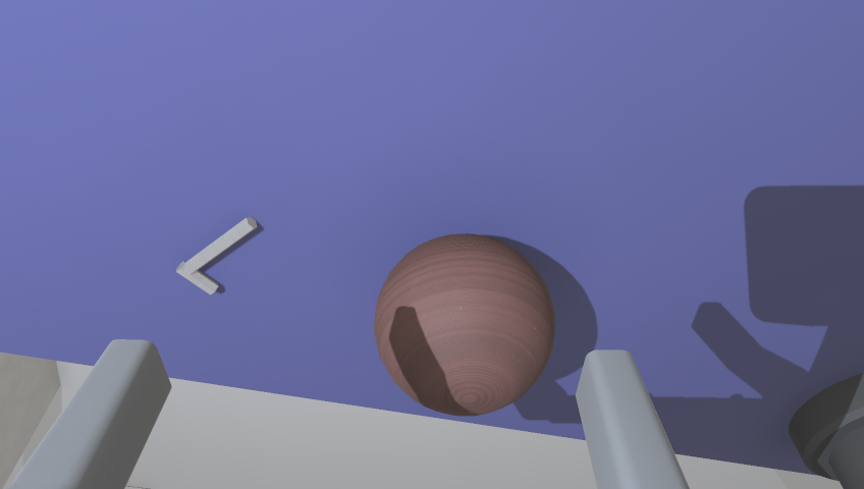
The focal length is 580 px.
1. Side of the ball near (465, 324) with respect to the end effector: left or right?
For the ball near (465, 324), it's right.
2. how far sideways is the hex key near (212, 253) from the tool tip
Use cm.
For the hex key near (212, 253): 8.1 cm left.
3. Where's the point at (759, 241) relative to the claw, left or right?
Right for the point at (759, 241).
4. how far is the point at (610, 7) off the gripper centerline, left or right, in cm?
6.5 cm right, more or less.
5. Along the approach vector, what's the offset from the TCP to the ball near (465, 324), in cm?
Around 6.5 cm to go.
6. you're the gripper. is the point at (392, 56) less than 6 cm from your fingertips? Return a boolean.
False
